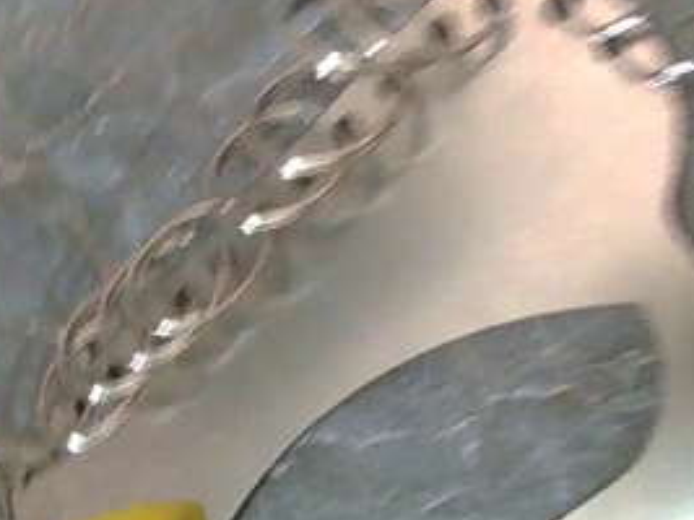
[INFO] depth order the surface at (185, 204) vs the surface at (684, 425) - farther: surface at (185, 204)
[INFO] depth at the surface at (510, 9) (centimetres): 13.4
[INFO] depth to the surface at (295, 149) (centimetres): 15.5
[INFO] camera depth of the surface at (419, 347) (centimetres): 14.6
[INFO] 3D dist the surface at (684, 425) to the surface at (419, 347) (centimetres): 3.9
[INFO] greater camera distance (the surface at (19, 97), the surface at (248, 214)): surface at (19, 97)
